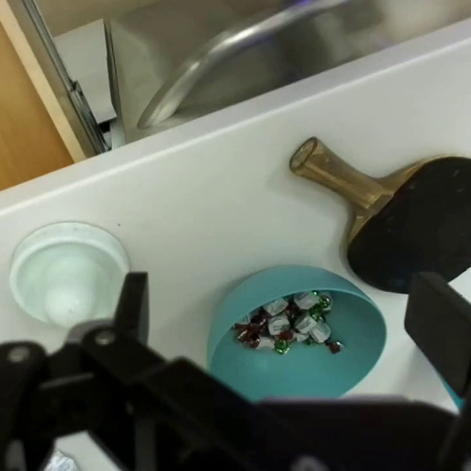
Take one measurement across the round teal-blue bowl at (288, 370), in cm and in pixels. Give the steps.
True span ≈ 16.8 cm
Edges: (209, 334), (386, 328)
Apparent span = √((386 - 209)² + (334 - 328)²) = 177 px
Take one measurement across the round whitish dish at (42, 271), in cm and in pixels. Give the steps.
True span ≈ 8.6 cm
Edges: (51, 324), (84, 223)
Apparent span = √((84 - 51)² + (324 - 223)²) = 106 px
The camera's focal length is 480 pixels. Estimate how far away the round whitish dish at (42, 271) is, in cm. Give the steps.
Distance from the camera = focal length · true span / apparent span = 480 · 8.6 / 106 = 38.9 cm
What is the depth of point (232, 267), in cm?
46.3
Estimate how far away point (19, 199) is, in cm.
39.3
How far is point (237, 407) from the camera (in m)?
0.09
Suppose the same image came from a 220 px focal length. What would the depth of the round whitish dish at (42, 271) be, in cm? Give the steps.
Distance from the camera = focal length · true span / apparent span = 220 · 8.6 / 106 = 17.8 cm
